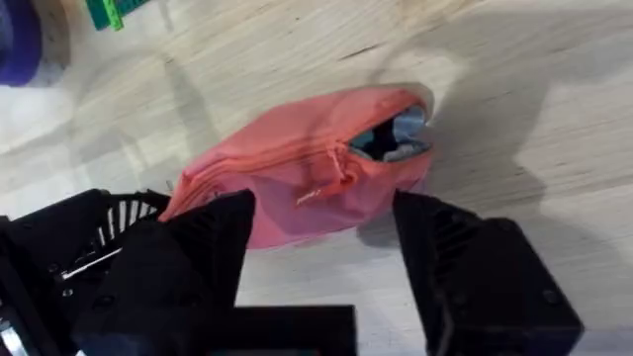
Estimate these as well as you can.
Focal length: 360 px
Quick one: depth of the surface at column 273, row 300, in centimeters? The distance from the camera to the surface at column 273, row 300 is 33.2 centimeters.
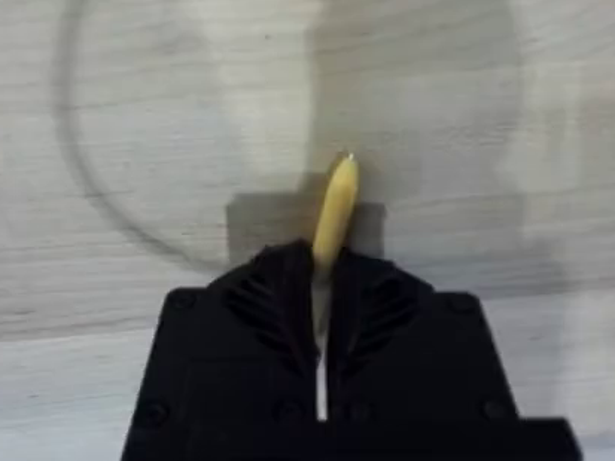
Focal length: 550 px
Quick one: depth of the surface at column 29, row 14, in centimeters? The distance from the camera to the surface at column 29, row 14 is 17.1 centimeters.
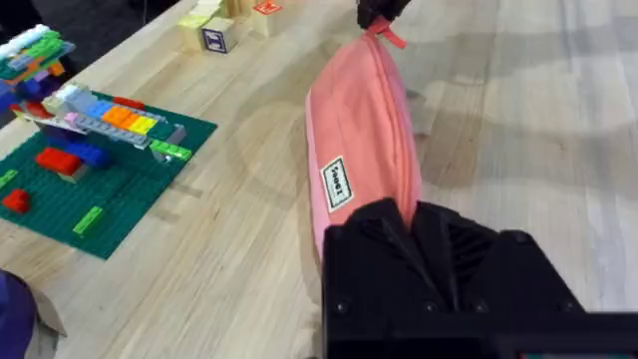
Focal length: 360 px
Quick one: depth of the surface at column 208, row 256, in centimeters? The distance from the camera to the surface at column 208, row 256 is 27.4 centimeters.
